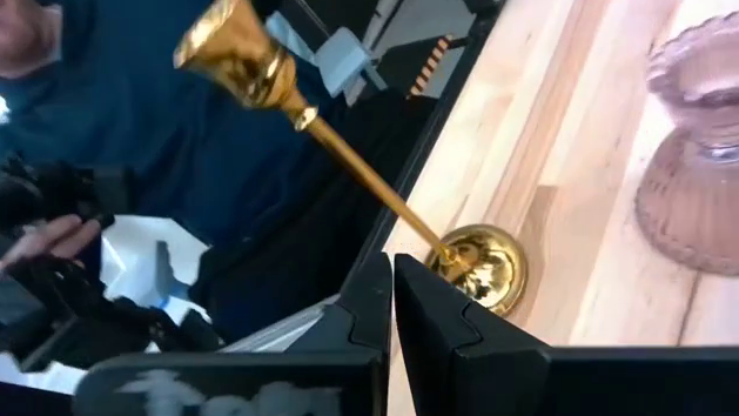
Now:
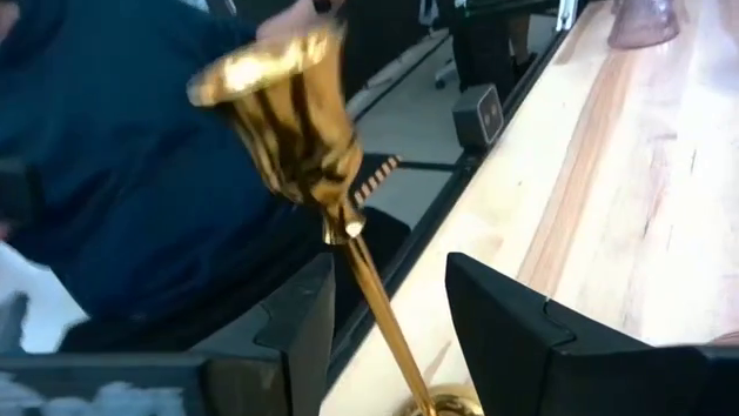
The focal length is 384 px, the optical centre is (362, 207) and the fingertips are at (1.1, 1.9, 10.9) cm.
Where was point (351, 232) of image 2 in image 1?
[308, 116]
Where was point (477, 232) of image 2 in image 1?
[489, 95]
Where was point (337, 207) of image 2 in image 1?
[291, 101]
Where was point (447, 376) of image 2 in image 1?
[468, 220]
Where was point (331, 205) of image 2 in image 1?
[285, 101]
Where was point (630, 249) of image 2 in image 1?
[631, 74]
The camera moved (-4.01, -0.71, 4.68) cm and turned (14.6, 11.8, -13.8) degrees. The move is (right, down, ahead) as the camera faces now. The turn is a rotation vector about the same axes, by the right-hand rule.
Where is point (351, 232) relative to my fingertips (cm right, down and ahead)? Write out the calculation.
In image 1: (308, 116)
Lens distortion: small
Without the rotation = (308, 116) rotated by (-14.6, -11.8, 13.8) degrees = (240, 193)
Parallax in x = 240 - 351 = -111 px
Pixels from centre = 240 - 362 = -122 px
Depth = (focal length · move right - pixels from centre · move ahead) / parallax = (384 · (-4.01) - (-122) · 4.68) / (-111) = (-1539.84 - (-570.96)) / (-111) = -968.88 / (-111) = 8.7 cm
Right of the camera = (x - centre x) · depth / focal length = (351 - 362) · 8.7 / 384 = -0.2 cm
Down from the camera = (y - centre y) · depth / focal length = (232 - 207) · 8.7 / 384 = 0.6 cm
From the fingertips = (right, down, depth) - fingertips = (-0.2, 0.6, 8.7) - (1.1, 1.9, 10.9) = (-1.3, -1.3, -2.2) cm
Would the fingertips close on that exact spot? no
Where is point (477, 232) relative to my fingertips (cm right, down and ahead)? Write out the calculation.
In image 1: (489, 95)
Lens distortion: small
Without the rotation = (489, 95) rotated by (-14.6, -11.8, 13.8) degrees = (413, 220)
Parallax in x = 413 - 477 = -64 px
Pixels from centre = 413 - 362 = 51 px
Depth = (focal length · move right - pixels from centre · move ahead) / parallax = (384 · (-4.01) - 51 · 4.68) / (-64) = (-1539.84 - 238.68) / (-64) = -1778.52 / (-64) = 27.8 cm
Right of the camera = (x - centre x) · depth / focal length = (477 - 362) · 27.8 / 384 = 8.3 cm
Down from the camera = (y - centre y) · depth / focal length = (232 - 207) · 27.8 / 384 = 1.8 cm
From the fingertips = (right, down, depth) - fingertips = (8.3, 1.8, 27.8) - (1.1, 1.9, 10.9) = (7.2, -0.1, 16.9) cm
Would the fingertips close on that exact spot? no
